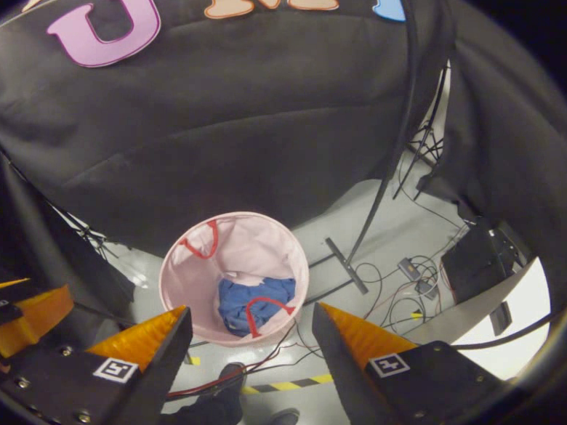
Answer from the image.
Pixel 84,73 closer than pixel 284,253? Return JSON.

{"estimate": true}

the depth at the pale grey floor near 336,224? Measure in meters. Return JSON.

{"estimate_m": 1.154}

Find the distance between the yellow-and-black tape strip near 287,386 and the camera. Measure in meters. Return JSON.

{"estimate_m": 0.645}

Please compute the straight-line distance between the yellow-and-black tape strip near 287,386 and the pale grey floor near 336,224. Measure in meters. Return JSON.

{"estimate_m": 0.874}

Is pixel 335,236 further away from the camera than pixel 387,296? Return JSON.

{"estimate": true}

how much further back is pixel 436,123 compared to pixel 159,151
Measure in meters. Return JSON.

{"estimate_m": 0.427}

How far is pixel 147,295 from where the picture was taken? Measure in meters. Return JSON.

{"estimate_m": 0.950}

